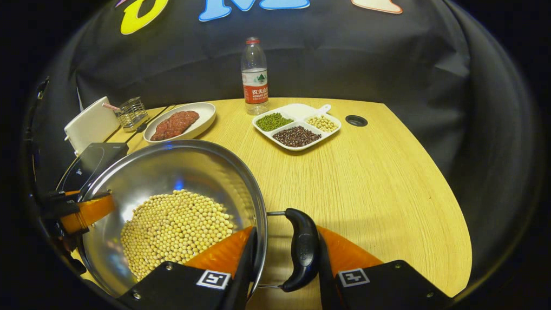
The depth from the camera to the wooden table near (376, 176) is 24 centimeters.
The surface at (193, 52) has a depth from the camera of 42 centimeters.
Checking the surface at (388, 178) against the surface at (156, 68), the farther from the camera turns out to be the surface at (156, 68).
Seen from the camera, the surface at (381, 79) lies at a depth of 41 centimeters.
